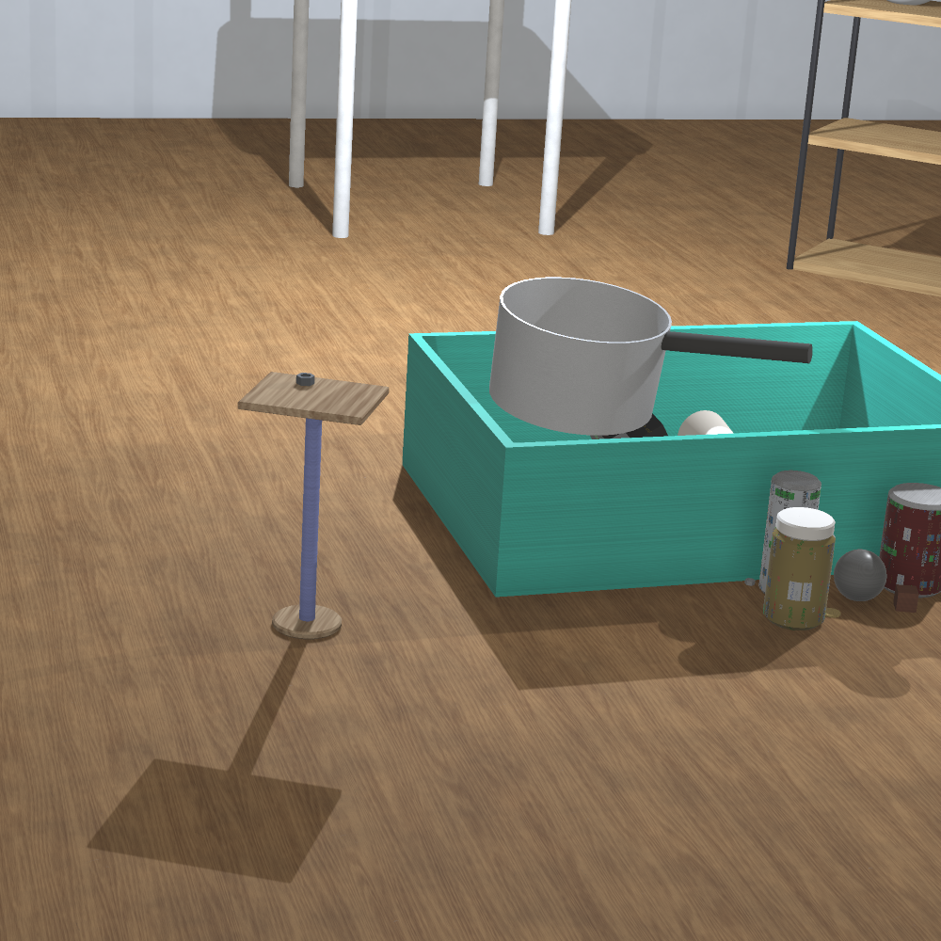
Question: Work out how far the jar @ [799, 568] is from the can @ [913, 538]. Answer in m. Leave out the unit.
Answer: 0.18

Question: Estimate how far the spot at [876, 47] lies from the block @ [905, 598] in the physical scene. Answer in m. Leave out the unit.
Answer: 2.94

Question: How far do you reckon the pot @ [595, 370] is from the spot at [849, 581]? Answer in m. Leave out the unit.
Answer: 0.36

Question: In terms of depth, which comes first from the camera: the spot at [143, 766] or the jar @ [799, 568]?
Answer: spot at [143, 766]

